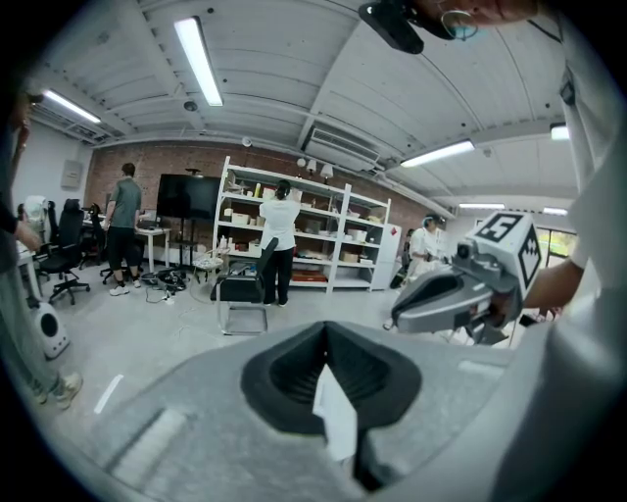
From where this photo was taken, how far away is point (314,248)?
About 297.8 centimeters.
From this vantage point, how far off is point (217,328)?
About 121.4 centimeters.
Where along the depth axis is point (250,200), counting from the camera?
About 194.0 centimeters.
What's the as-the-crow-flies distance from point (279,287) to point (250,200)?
About 128.9 centimeters.
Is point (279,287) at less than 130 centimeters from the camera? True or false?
False.
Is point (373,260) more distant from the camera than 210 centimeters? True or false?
True.
